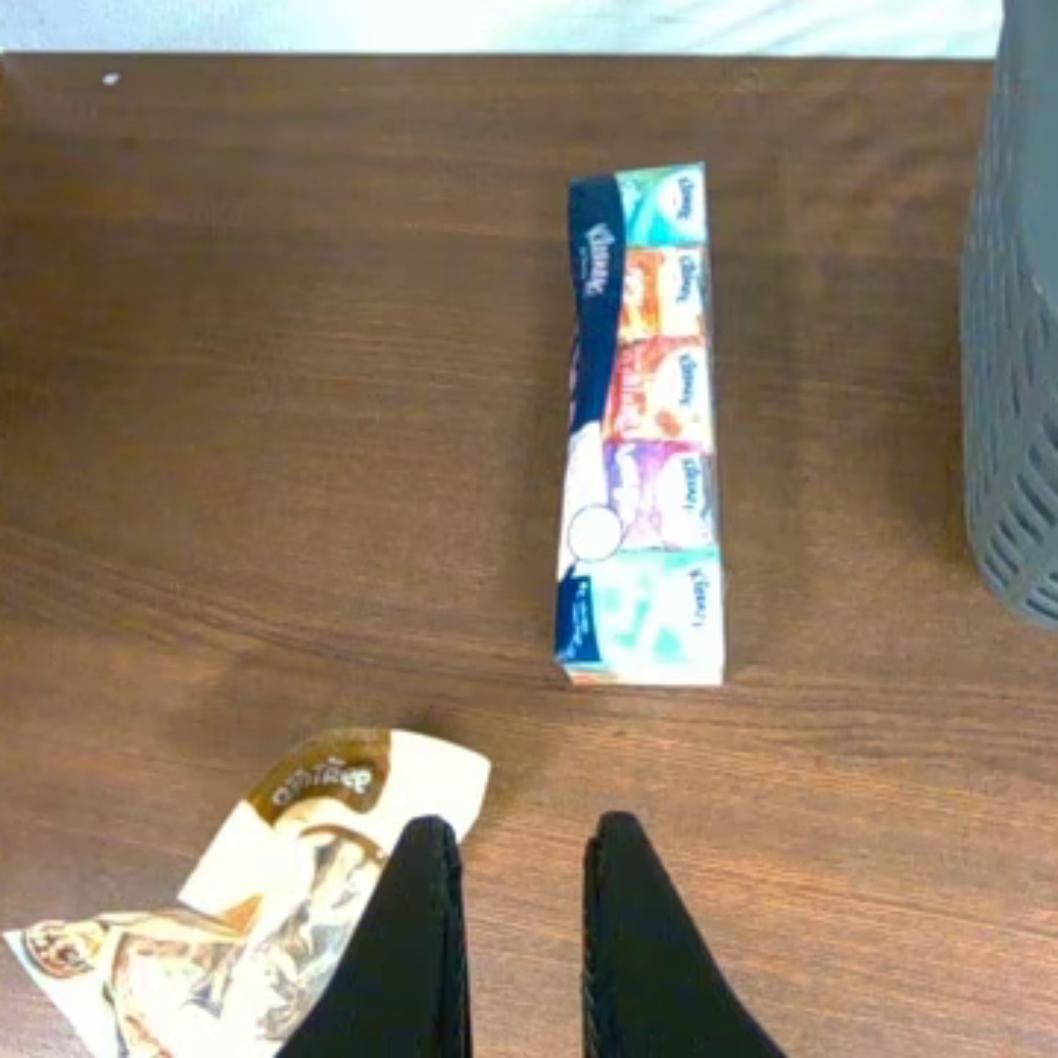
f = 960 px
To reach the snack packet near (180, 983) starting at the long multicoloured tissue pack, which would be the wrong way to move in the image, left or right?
Right
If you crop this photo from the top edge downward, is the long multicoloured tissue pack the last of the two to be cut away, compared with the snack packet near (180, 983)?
No
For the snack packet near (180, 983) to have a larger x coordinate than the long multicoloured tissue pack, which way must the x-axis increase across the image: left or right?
Left
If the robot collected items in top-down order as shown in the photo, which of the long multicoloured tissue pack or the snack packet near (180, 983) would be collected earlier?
The long multicoloured tissue pack
